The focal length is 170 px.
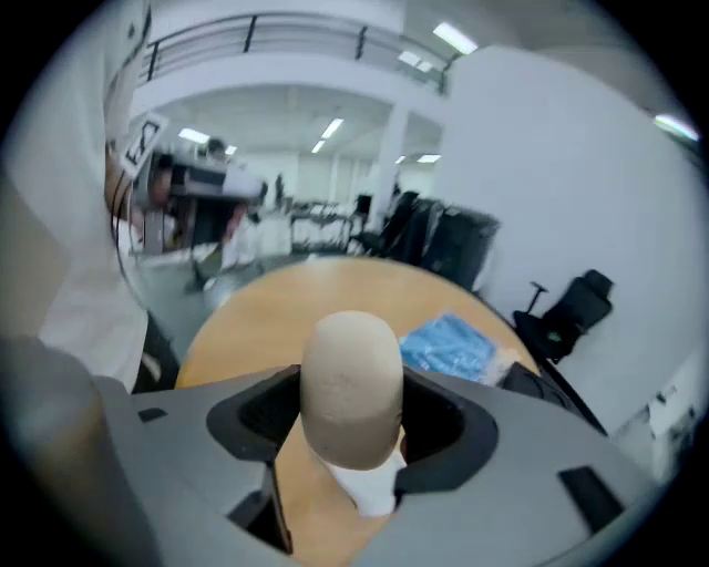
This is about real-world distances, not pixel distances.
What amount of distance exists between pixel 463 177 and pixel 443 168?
1.373 feet

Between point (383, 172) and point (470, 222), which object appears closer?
point (470, 222)

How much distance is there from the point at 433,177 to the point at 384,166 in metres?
0.821

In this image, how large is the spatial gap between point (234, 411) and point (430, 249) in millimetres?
2013

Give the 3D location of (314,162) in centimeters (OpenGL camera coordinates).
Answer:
(-140.3, 441.4, -518.3)

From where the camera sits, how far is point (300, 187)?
5.472m

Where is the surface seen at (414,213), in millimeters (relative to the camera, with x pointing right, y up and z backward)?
(762, 877, -1901)

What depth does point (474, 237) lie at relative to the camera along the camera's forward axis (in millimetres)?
1299

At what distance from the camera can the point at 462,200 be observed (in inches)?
73.84

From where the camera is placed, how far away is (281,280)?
57.7 centimetres

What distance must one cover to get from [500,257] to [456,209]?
0.832m

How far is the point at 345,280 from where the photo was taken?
0.618m

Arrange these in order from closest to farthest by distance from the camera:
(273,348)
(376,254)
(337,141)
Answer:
(273,348), (376,254), (337,141)

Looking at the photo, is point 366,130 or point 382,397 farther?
point 366,130

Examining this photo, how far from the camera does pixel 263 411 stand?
0.086 metres

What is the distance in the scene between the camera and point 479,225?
1.236 metres

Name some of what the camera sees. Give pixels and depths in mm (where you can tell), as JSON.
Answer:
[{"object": "packet", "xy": [449, 343], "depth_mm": 363}, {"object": "soap", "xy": [352, 382]}]

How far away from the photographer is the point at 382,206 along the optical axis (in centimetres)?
243.9
